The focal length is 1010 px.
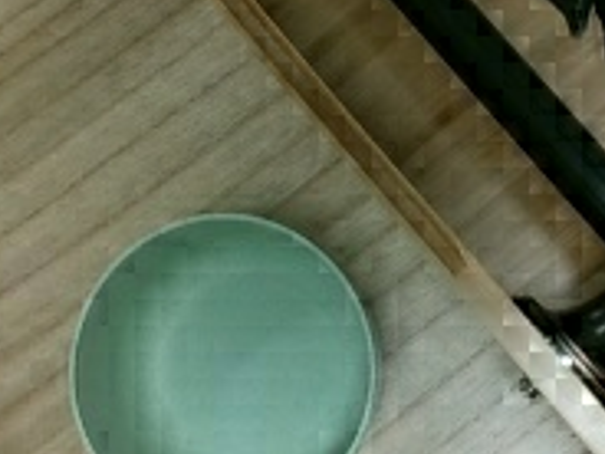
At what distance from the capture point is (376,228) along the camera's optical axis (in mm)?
412

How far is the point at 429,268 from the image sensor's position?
0.406m

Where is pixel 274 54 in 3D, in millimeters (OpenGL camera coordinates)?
(-9, 58, -344)

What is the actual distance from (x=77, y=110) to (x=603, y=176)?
224 millimetres

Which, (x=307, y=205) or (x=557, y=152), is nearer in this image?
(x=557, y=152)

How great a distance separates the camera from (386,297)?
40.8 cm

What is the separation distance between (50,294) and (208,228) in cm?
9.5

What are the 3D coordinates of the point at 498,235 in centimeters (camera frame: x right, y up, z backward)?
(8.0, -0.3, -41.0)

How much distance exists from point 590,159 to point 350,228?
109 mm

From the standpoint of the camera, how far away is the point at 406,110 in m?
0.422

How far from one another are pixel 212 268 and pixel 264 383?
50 millimetres

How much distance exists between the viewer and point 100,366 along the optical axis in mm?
391

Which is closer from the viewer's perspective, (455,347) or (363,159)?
(363,159)

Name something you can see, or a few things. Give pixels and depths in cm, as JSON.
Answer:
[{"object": "pale green bowl", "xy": [225, 373], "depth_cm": 41.0}]

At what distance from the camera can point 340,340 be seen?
40.2cm

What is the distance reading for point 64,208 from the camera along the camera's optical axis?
1.437 feet

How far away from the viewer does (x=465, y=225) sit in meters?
0.413
